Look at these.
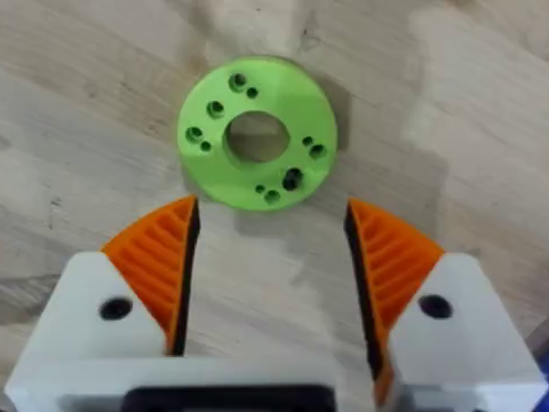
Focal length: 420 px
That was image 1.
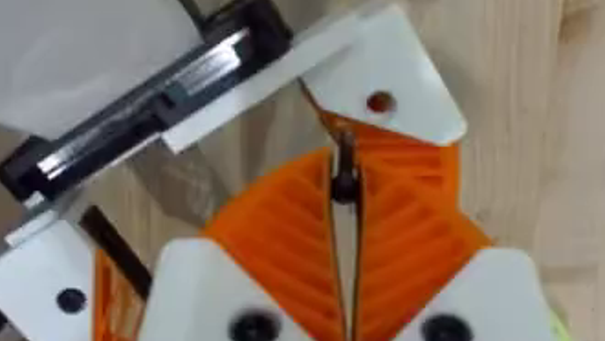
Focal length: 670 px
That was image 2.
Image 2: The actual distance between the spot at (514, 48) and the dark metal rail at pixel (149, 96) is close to 0.257 metres.
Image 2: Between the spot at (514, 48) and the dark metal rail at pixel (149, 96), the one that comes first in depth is the dark metal rail at pixel (149, 96).
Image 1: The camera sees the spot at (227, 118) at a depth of 0.222 metres.
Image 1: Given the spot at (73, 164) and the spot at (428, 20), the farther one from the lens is the spot at (73, 164).
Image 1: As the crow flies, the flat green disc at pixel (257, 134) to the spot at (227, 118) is 0.028 metres.
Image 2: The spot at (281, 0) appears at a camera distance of 0.385 metres.
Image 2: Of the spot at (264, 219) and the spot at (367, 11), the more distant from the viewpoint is the spot at (367, 11).
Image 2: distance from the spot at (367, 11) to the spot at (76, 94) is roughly 0.096 metres
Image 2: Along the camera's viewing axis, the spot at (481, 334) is 0.138 metres out.
